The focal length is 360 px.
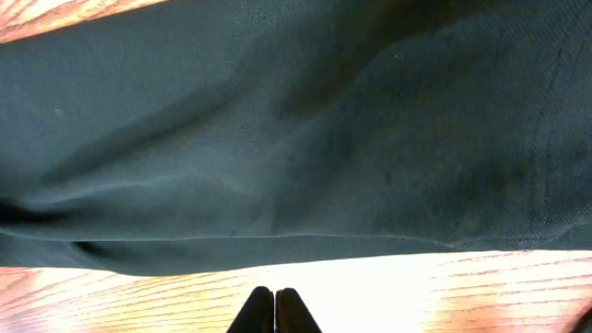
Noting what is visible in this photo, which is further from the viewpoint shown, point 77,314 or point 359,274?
point 77,314

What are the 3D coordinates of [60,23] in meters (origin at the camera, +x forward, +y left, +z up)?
(0.163, 0.112, 0.068)

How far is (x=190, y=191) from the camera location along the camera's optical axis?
7.73 inches

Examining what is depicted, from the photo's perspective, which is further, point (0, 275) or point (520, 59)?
point (0, 275)

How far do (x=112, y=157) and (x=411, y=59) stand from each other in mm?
158

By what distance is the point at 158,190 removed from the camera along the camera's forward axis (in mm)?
201

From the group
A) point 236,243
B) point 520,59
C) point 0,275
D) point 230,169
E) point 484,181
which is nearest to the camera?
point 520,59

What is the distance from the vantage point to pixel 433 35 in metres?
0.134

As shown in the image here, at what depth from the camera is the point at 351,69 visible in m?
0.146

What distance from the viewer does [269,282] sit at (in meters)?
0.237

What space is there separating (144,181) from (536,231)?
19.6 cm

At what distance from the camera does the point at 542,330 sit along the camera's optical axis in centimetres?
20.9

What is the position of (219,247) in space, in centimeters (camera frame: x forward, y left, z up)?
(21.5, 4.7, -5.0)

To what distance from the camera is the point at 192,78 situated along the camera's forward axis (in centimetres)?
16.1

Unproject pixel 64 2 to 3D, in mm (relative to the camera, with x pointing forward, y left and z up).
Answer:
(157, 106, 75)

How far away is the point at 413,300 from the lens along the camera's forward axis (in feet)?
0.711

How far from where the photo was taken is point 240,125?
168mm

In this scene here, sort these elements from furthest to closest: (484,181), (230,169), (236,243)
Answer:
1. (236,243)
2. (230,169)
3. (484,181)

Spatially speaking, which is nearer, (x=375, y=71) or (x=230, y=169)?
(x=375, y=71)

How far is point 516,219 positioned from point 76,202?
245 mm

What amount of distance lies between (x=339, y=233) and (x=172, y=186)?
3.78 inches

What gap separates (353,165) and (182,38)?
3.77 inches

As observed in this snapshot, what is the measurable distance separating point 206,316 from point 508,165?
0.775ft
